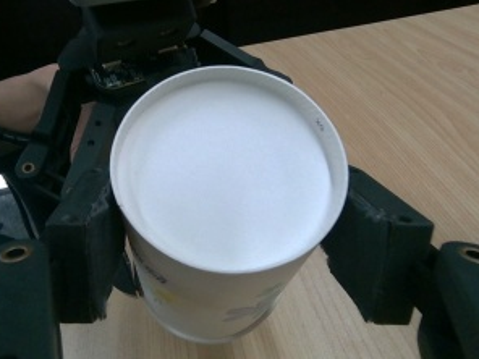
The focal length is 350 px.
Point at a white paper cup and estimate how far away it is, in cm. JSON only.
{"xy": [230, 172], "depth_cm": 7.8}
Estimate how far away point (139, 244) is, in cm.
7.5
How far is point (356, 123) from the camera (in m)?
0.32
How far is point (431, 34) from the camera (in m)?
0.44
